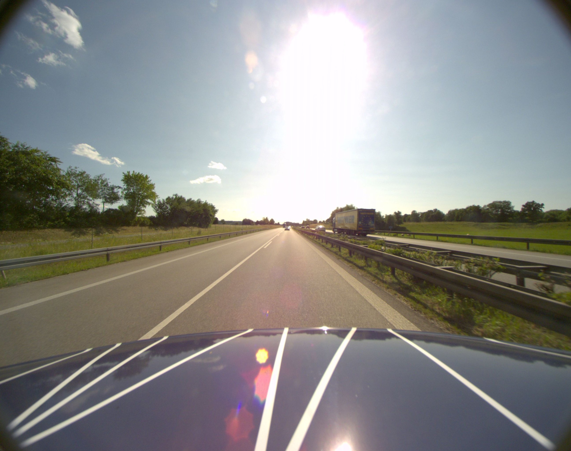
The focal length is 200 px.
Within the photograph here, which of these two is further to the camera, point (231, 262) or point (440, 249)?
point (440, 249)

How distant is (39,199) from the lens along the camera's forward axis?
2590 cm

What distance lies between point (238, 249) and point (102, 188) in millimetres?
40053

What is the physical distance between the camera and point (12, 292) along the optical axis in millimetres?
5848

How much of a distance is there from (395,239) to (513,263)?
50.5 feet

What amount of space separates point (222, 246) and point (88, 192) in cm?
3305

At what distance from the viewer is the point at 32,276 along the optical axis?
787cm

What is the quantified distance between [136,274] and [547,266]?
1625 cm

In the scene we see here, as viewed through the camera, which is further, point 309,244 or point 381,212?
point 381,212

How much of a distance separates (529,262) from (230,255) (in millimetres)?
14805

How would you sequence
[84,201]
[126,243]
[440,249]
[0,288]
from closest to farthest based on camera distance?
[0,288] → [440,249] → [126,243] → [84,201]

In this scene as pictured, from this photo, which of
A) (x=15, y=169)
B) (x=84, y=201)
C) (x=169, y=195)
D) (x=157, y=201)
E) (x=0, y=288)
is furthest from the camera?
(x=169, y=195)

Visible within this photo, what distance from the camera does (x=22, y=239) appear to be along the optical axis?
24255 mm

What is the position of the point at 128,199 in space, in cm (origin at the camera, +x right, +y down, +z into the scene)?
(-3317, -599, 4221)

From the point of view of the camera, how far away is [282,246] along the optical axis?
1601 centimetres

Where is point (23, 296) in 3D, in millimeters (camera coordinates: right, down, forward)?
(-7126, 1869, 5418)

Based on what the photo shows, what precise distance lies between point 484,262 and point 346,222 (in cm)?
2563

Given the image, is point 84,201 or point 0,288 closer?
point 0,288

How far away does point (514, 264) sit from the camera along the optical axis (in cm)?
856

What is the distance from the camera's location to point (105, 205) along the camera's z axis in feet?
125

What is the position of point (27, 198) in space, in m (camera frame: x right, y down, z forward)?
(-33.99, -3.88, 26.28)

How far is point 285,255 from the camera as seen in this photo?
11.1m

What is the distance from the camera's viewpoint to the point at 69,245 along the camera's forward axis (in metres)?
15.4
